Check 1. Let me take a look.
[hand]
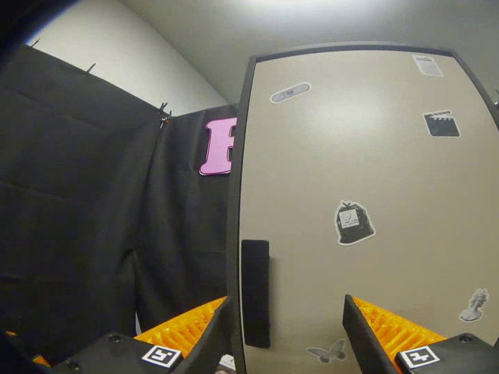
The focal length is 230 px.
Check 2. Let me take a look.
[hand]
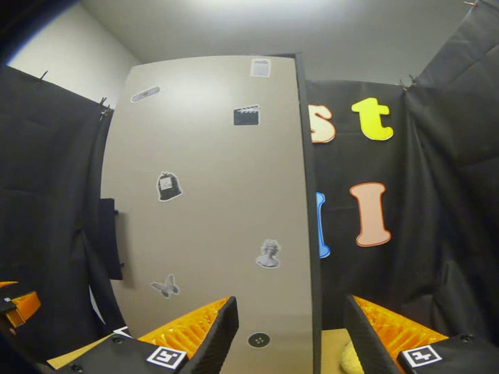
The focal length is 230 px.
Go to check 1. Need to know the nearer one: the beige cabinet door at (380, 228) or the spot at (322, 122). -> beige cabinet door at (380, 228)
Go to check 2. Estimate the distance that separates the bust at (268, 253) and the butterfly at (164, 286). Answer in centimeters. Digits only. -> 17.8
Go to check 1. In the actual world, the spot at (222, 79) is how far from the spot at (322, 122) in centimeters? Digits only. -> 256.1
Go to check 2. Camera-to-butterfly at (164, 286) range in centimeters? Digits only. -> 30.3
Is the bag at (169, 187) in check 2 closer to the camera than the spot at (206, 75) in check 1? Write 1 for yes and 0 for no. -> 1
